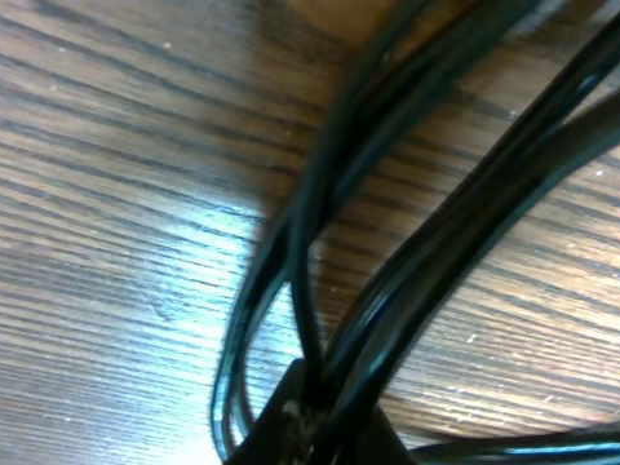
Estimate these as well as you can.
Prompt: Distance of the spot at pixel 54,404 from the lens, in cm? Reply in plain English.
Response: The spot at pixel 54,404 lies at roughly 12.5 centimetres from the camera.

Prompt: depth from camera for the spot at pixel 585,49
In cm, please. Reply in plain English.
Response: The spot at pixel 585,49 lies at roughly 6.3 centimetres from the camera.

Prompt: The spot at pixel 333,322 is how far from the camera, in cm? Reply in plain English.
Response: The range from the camera to the spot at pixel 333,322 is 9.9 centimetres.

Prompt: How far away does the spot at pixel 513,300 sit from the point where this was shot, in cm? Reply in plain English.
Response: The spot at pixel 513,300 sits 9.4 centimetres from the camera.

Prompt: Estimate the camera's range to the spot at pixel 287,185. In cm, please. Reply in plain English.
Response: The distance between the lens and the spot at pixel 287,185 is 8.0 centimetres.

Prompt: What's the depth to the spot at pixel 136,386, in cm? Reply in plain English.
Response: The distance from the camera to the spot at pixel 136,386 is 11.8 centimetres.

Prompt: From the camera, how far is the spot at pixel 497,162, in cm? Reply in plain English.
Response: The z-distance from the camera to the spot at pixel 497,162 is 7.4 centimetres.

